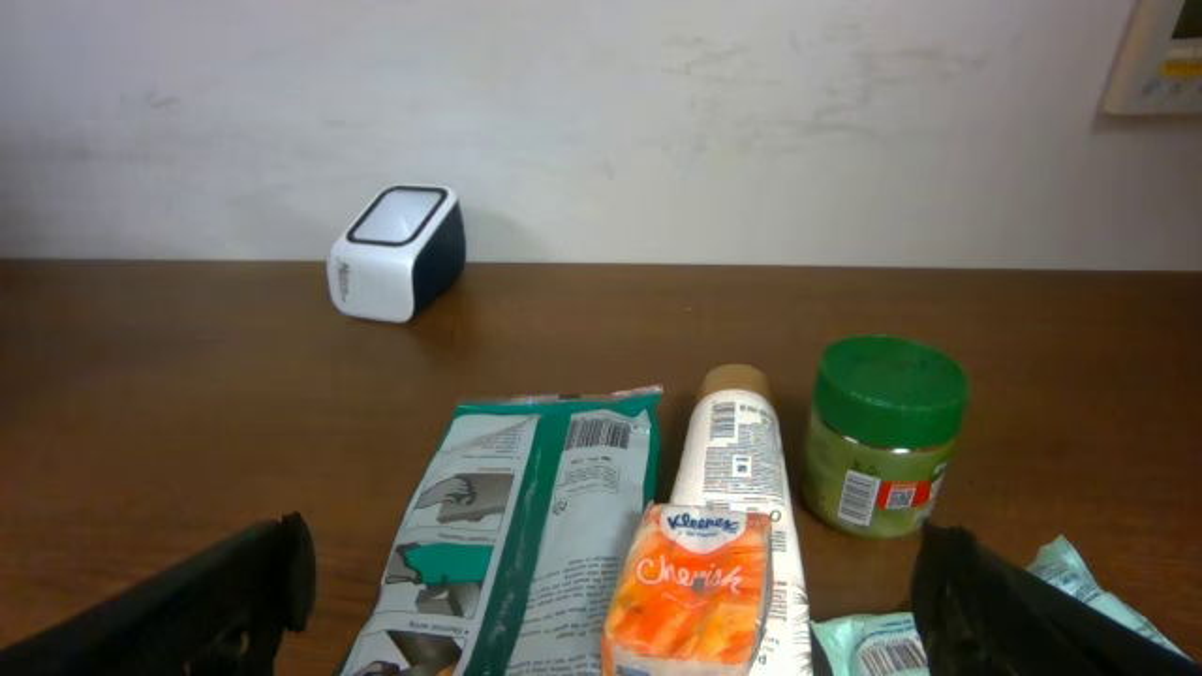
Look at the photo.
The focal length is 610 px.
Operator: Would pushing the jar at 891,387 toward the orange packet at 695,583 send it rightward in this image?
Robot: no
Operator: If someone pokes the right side of the jar at 891,387 from the camera's perspective, does it slide closer or farther with respect to the orange packet at 695,583?
Robot: closer
Operator: The barcode at 861,485 lands on which side, left or right, if the image is flipped side-to-side?
Robot: left
Operator: In a selfie-style mirrored version of this photo, is the barcode at 861,485 on the left side?
Robot: yes
